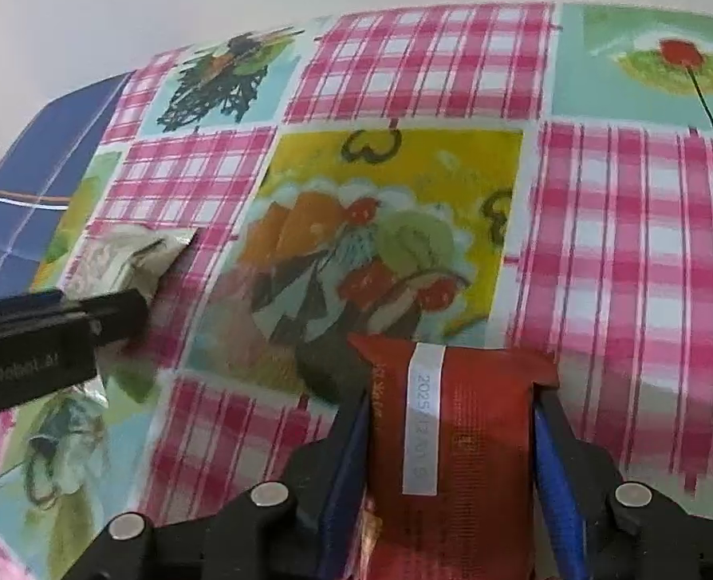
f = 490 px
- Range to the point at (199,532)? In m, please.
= 0.078
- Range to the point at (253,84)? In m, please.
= 0.254
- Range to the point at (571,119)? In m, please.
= 0.170
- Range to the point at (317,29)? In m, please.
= 0.257
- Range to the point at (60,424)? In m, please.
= 0.207
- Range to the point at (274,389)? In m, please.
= 0.170
